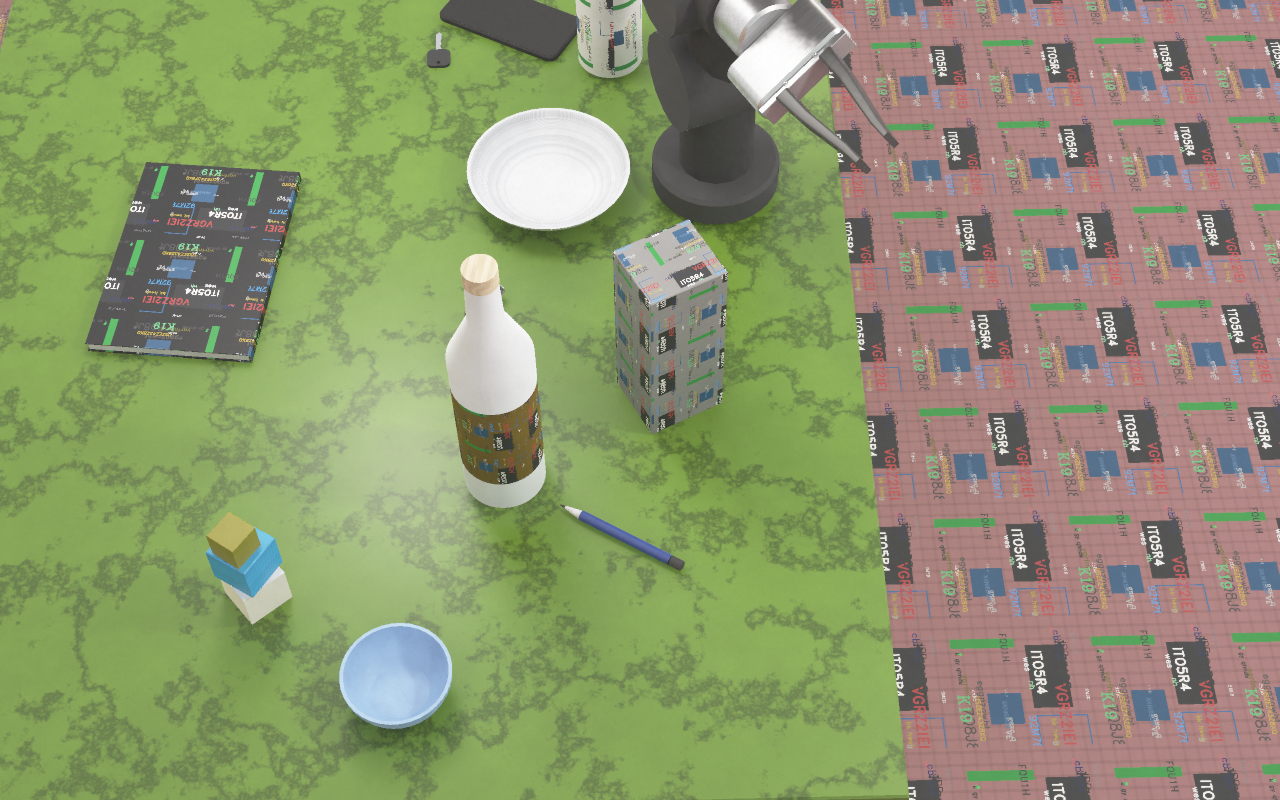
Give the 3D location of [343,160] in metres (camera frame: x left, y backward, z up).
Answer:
(0.313, -1.952, 0.253)

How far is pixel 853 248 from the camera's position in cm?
294.0

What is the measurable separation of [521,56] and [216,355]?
500 millimetres

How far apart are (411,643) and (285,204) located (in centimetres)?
53.7

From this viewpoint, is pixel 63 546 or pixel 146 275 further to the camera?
pixel 146 275

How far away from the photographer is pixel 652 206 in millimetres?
1911

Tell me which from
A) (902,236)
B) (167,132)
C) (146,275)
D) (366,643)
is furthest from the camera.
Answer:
(902,236)

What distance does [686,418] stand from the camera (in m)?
1.755

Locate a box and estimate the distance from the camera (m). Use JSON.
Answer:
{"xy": [670, 325], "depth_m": 1.623}

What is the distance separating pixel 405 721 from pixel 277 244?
567 mm

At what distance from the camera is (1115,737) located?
8.038 feet

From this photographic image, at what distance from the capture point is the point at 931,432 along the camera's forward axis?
8.972ft

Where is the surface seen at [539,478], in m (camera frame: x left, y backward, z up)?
(0.092, -1.697, -0.072)

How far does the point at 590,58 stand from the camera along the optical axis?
1.996m

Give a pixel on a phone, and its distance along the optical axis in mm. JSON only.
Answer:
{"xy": [515, 24], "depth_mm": 2057}

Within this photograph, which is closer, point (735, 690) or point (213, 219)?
point (735, 690)

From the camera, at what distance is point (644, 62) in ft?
6.667

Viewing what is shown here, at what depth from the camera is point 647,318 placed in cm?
160.9

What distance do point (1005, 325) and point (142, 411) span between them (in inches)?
59.26
